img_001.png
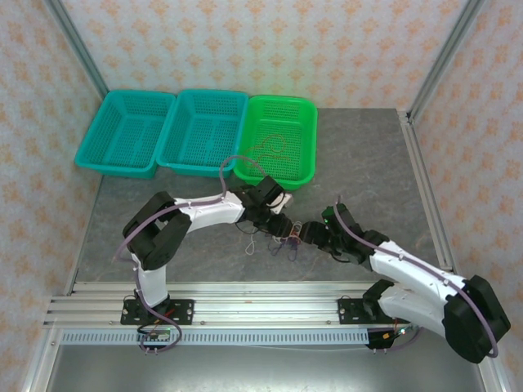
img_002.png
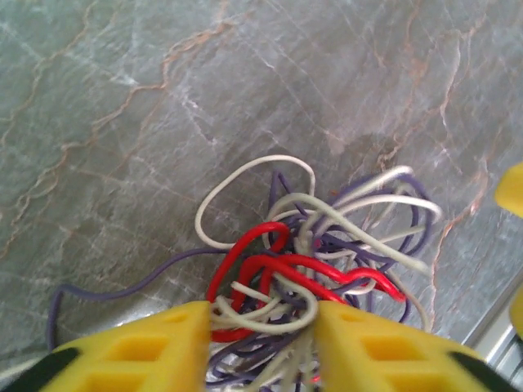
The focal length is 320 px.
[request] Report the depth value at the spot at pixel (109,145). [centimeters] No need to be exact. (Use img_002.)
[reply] 9 centimeters
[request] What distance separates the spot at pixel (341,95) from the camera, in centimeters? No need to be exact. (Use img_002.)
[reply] 13 centimeters
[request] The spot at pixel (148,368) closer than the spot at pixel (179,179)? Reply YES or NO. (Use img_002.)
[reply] YES
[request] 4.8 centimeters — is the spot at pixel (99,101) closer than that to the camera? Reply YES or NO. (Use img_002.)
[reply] NO
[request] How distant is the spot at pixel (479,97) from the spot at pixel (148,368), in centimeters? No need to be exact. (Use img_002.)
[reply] 20 centimeters
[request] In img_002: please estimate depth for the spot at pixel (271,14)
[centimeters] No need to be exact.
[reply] 11 centimeters
